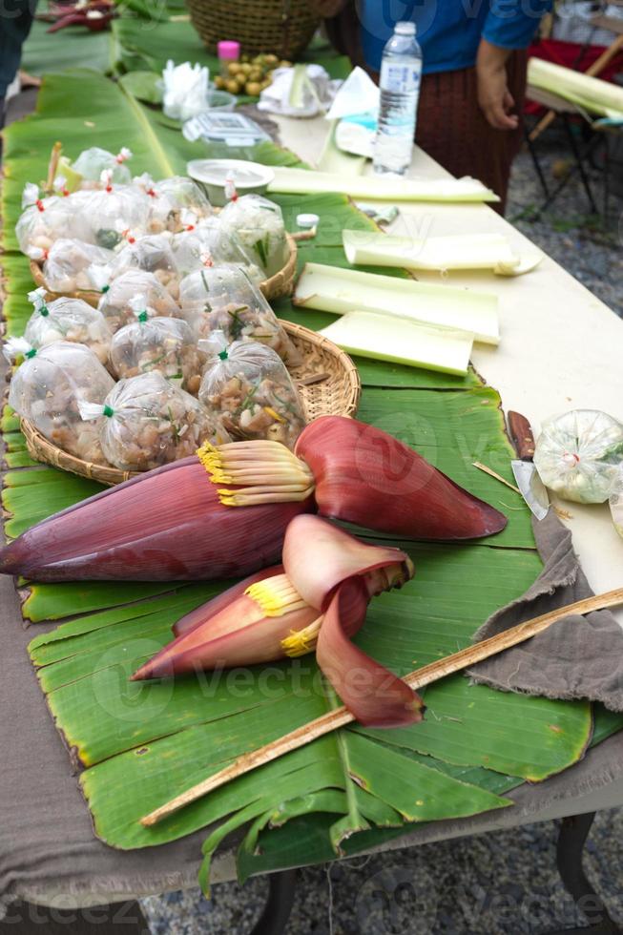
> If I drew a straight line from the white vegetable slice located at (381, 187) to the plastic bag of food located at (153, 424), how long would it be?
0.75m
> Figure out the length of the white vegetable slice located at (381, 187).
0.32m
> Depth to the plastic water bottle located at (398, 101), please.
1.71m
